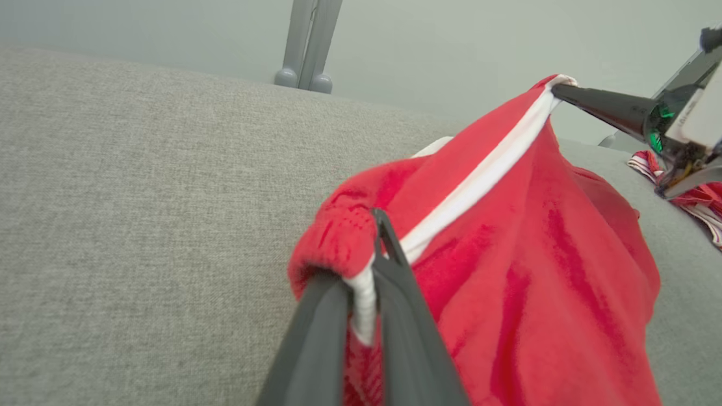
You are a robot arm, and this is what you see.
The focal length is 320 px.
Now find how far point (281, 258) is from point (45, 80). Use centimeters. 18.5 centimeters.
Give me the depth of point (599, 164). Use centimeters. 38.1 centimeters.
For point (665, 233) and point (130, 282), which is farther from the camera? Point (665, 233).
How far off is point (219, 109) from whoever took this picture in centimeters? 20.6 centimeters.
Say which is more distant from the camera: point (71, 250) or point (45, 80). Point (45, 80).
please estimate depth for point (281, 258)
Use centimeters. 14.1 centimeters.
